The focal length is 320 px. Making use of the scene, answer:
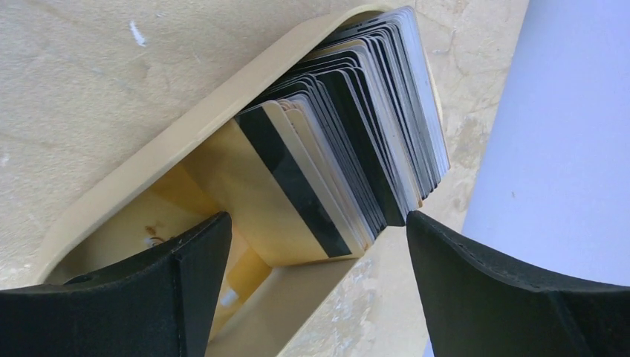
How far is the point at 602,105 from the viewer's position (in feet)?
0.83

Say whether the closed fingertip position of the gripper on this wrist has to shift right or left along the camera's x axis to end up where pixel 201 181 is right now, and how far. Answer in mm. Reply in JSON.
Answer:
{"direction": "left", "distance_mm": 52}

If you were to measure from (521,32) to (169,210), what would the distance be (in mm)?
339

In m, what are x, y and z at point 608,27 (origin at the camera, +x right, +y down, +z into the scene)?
(0.230, -0.125, 0.256)

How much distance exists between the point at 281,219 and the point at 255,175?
1.00 inches

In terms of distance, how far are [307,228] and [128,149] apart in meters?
0.08

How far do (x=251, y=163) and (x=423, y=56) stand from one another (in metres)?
0.08

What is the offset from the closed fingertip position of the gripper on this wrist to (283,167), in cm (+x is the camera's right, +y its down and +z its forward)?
(-1.3, -2.2, -2.3)

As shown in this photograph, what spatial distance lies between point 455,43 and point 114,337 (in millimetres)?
256

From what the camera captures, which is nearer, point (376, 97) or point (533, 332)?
point (533, 332)

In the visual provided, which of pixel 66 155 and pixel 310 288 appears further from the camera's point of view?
pixel 310 288

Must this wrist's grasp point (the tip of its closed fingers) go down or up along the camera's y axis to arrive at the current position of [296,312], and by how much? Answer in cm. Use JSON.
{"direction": "down", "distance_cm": 4.7}

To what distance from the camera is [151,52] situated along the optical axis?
0.408 ft

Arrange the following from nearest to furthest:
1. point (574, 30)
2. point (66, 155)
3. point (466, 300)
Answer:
point (466, 300), point (66, 155), point (574, 30)

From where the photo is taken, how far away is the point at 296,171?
0.416ft

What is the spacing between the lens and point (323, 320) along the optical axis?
22.9cm

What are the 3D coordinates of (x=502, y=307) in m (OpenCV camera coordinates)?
(0.040, 0.027, 0.070)

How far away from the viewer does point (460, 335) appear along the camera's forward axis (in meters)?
0.09

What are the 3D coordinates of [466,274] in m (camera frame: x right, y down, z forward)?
(0.040, 0.025, 0.088)

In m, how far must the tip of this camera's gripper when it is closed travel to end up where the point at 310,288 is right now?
0.04

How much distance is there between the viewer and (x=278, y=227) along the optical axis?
5.94 inches

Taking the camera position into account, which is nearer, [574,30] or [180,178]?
[180,178]

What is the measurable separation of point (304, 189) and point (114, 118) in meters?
0.08

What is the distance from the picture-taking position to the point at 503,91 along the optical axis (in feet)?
1.01

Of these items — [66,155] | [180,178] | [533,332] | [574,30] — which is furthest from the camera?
[574,30]

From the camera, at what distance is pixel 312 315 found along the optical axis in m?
0.15

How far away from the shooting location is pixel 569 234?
26.2 centimetres
